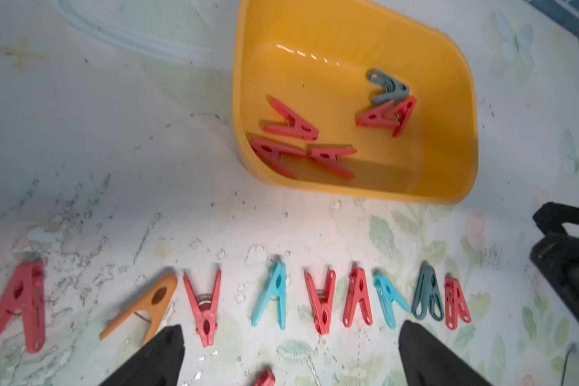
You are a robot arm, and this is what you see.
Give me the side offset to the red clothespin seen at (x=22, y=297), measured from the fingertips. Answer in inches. left by 7.0
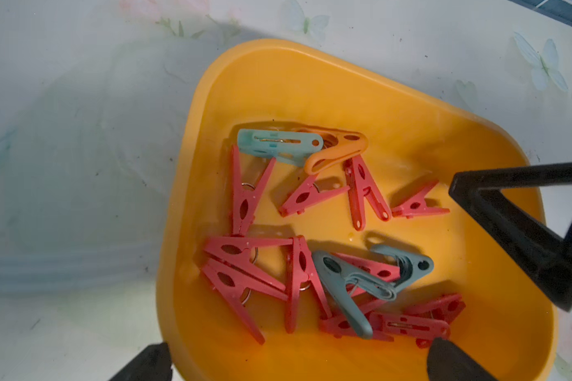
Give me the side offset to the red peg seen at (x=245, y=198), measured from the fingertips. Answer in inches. left by 1.3
